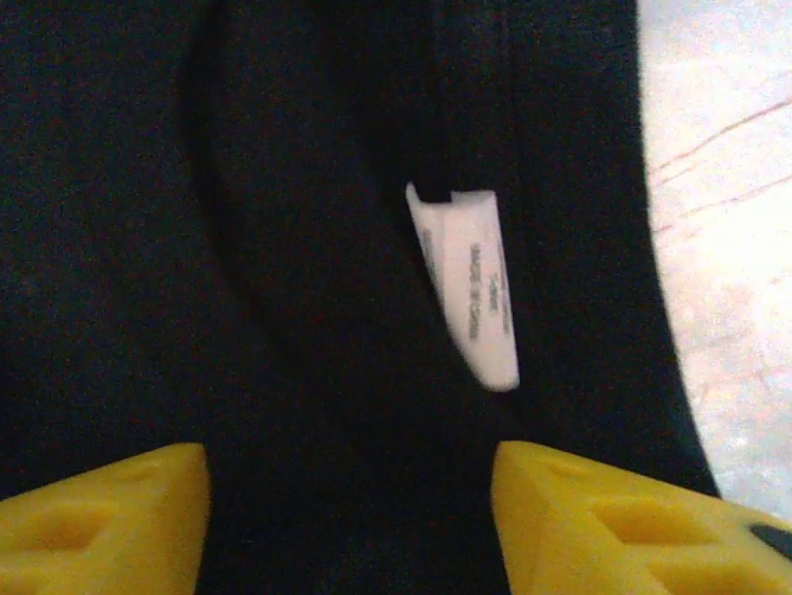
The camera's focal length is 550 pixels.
[request] To get rid of the part of the dark cloth at (114, 299) with a single half-width crop, which side should I cut away, right or left?
[reply] Left
[request] The dark cloth at (114, 299) would end up on which side, left or right, if the picture were turned through 360°?
[reply] Left
